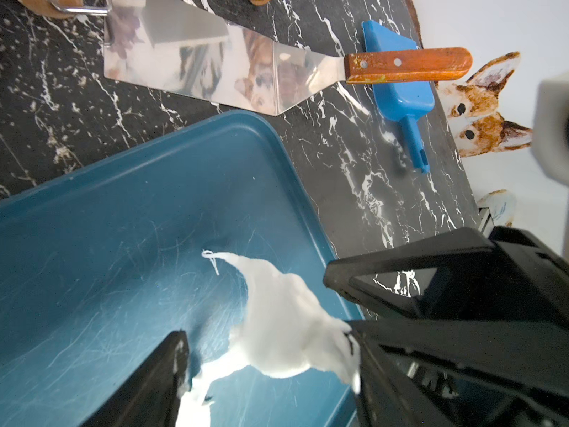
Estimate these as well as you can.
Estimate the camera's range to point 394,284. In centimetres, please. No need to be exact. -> That's 30 cm.
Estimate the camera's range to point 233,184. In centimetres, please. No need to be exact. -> That's 18 cm.
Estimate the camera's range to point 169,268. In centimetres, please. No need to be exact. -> That's 15 cm.
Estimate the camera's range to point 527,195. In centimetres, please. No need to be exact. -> That's 45 cm.
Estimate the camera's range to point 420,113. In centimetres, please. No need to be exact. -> That's 33 cm.
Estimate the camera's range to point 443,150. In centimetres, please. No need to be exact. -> That's 40 cm.
